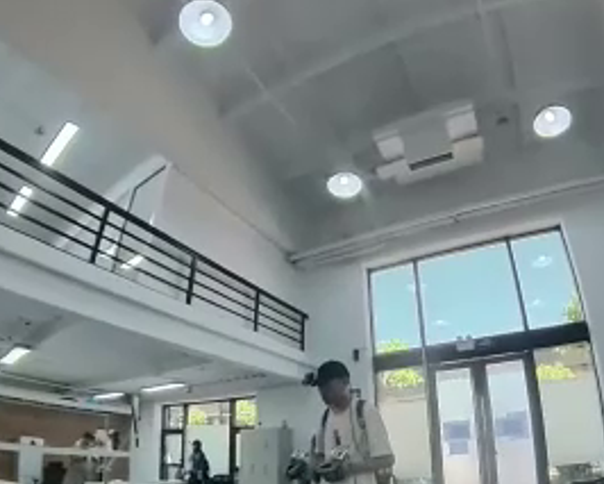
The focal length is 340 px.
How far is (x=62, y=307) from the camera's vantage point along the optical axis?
2.71 m

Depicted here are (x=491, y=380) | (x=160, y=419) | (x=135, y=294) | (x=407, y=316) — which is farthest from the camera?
(x=160, y=419)

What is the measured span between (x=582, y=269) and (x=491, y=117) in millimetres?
2562

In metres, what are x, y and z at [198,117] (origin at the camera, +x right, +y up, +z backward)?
(-1.499, 1.847, -5.161)

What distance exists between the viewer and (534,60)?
3907 mm

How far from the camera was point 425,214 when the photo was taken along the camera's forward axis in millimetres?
5551

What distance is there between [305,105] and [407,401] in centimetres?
462.2

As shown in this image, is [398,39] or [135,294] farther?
[398,39]

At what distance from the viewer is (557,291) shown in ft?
13.44

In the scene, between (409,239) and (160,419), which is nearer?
(409,239)

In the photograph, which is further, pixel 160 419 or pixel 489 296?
pixel 160 419

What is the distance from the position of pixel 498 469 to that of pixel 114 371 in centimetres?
593.8

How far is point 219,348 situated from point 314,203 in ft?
11.56

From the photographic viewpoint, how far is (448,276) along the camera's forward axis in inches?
205.35

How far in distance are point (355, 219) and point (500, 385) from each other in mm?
3778

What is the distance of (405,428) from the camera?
436.5cm

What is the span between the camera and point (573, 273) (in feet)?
13.17

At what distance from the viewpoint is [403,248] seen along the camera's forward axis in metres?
5.72

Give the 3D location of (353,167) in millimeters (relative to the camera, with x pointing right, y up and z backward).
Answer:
(825, 1268, -5874)

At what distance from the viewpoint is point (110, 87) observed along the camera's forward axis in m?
4.23

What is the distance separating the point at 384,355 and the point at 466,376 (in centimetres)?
135.9

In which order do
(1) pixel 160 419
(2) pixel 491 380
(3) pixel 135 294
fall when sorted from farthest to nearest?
(1) pixel 160 419
(2) pixel 491 380
(3) pixel 135 294

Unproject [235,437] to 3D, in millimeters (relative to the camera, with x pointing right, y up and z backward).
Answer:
(-1424, -3672, -5915)
